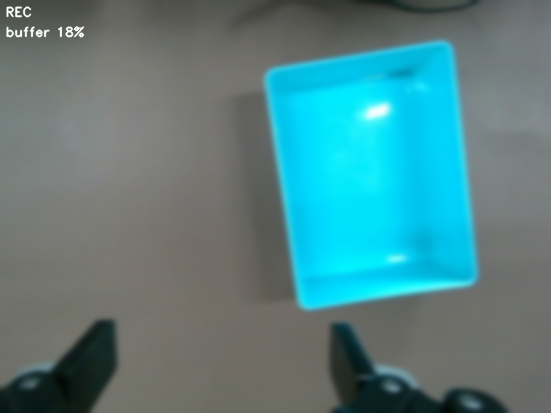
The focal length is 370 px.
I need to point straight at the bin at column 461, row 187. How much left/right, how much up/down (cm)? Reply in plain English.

That's 28.9 centimetres right and 3.7 centimetres up.

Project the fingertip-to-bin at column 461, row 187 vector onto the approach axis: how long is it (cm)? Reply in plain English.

Something like 31.5 centimetres.

